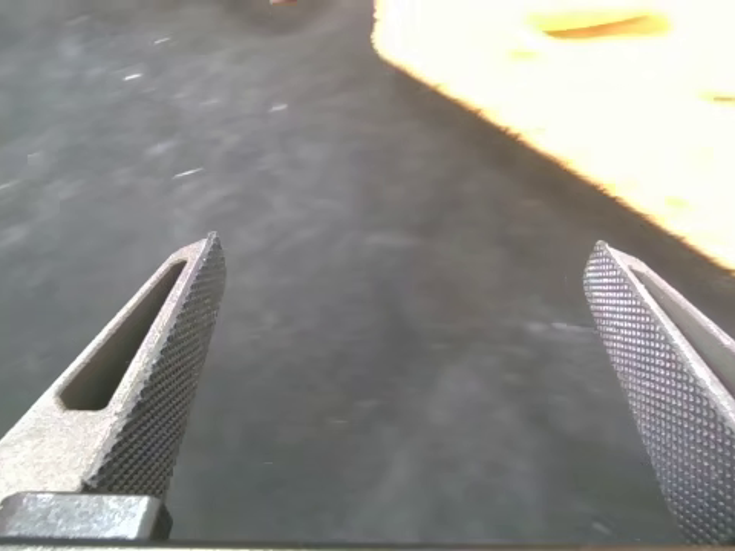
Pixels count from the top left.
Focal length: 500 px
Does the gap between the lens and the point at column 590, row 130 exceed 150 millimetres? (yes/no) Yes
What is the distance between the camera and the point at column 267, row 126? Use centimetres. 32.3 centimetres
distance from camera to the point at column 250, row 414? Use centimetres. 24.9 centimetres
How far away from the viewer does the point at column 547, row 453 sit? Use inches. 9.1 inches
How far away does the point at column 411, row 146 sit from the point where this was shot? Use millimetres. 306 millimetres
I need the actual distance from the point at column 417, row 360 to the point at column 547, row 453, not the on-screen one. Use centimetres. 7.5 centimetres
